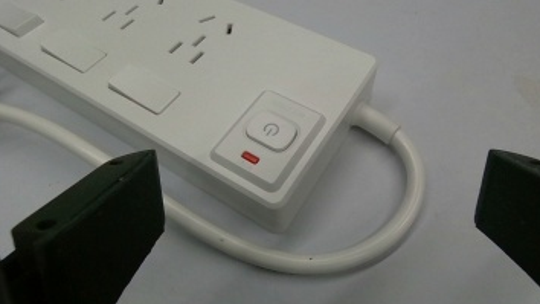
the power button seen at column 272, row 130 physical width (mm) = 18
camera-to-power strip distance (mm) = 137
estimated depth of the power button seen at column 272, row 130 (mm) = 123
